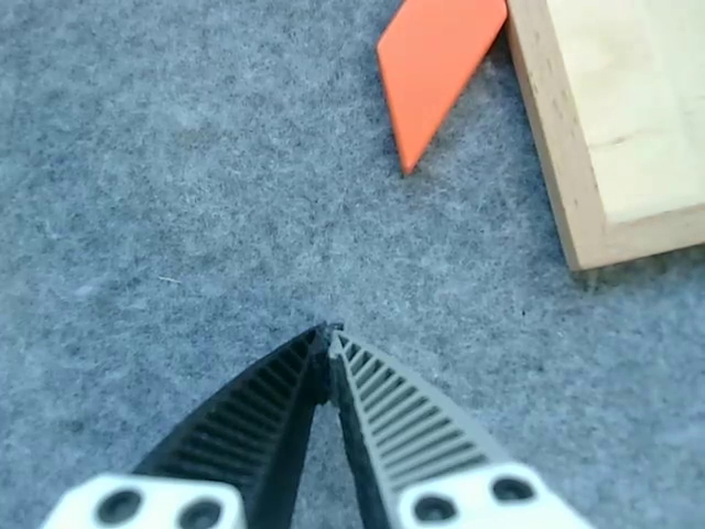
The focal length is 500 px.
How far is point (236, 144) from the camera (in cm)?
14.1
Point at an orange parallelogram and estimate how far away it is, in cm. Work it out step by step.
Location: (436, 41)
Opposite edges: (380, 40), (461, 91)
Apparent size = sqrt((461 - 380)**2 + (91 - 40)**2) = 96 px
Physical size ~ 2.5 cm
Depth = focal length * physical size / apparent size = 500 * 2.5 / 96 = 13.0 cm
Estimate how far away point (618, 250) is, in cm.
11.9
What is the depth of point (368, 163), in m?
0.136
